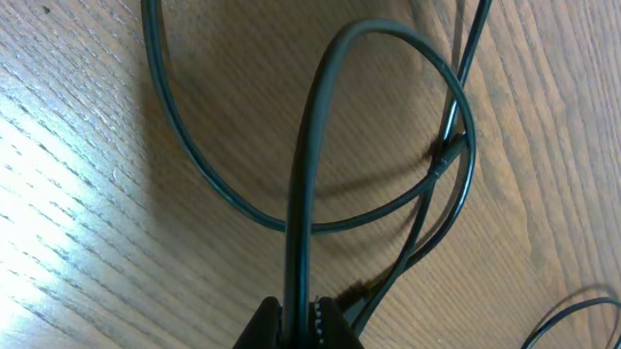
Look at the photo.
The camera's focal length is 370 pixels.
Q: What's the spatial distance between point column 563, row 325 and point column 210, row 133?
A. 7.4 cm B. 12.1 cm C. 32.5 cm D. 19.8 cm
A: C.
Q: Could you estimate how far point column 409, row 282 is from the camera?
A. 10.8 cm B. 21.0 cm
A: B.
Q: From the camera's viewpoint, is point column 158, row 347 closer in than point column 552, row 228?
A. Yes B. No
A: A.
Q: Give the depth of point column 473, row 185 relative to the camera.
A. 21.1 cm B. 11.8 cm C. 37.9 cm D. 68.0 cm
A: A.
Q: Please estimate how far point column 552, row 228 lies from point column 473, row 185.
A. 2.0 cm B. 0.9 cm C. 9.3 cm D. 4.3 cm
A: C.
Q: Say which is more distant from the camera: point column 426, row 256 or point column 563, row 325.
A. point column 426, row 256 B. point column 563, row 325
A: B.
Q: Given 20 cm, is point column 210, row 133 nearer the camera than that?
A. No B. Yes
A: B.
